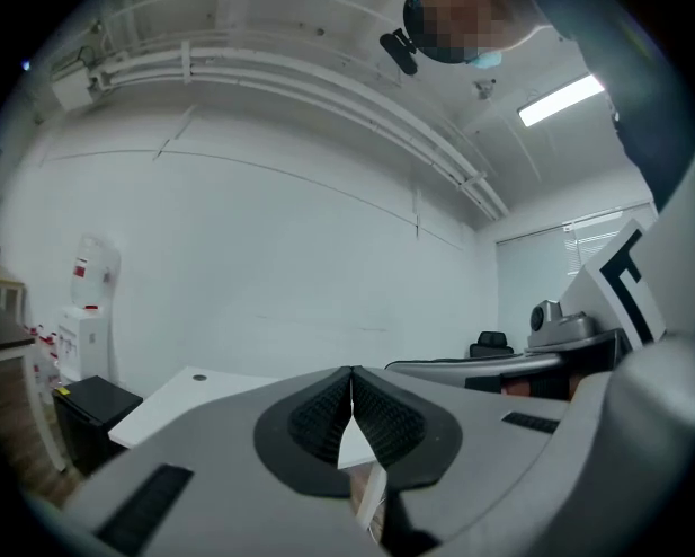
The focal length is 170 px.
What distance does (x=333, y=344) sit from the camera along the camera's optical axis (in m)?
1.119

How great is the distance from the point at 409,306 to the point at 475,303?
1.172 metres

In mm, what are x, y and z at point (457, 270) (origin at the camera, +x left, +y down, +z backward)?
(-1260, -100, -1741)

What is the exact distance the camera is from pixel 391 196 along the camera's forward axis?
1.482 m

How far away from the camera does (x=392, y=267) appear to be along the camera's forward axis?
1.379m

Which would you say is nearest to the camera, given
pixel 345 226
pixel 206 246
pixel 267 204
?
pixel 206 246

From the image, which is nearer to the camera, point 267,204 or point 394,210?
point 267,204

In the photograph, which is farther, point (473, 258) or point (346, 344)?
point (473, 258)

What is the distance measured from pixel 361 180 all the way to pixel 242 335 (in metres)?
1.487

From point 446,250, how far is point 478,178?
814 mm

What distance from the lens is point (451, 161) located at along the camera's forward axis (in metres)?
1.260

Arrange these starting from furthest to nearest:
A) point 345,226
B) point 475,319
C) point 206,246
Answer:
point 475,319 → point 345,226 → point 206,246

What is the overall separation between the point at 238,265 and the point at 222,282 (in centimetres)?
14.0

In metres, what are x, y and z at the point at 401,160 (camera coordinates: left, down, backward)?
(-0.596, -1.314, -1.629)

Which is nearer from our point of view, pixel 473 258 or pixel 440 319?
pixel 440 319

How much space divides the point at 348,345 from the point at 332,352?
0.403ft

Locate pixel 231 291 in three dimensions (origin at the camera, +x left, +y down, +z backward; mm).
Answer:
(698, 76, -911)

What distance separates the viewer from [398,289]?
1375 mm

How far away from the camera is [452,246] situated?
5.740 feet

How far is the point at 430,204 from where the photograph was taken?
5.584 feet

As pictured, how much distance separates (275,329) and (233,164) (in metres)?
1.218

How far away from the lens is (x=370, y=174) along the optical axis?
1.423 metres

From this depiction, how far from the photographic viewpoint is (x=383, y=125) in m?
1.059
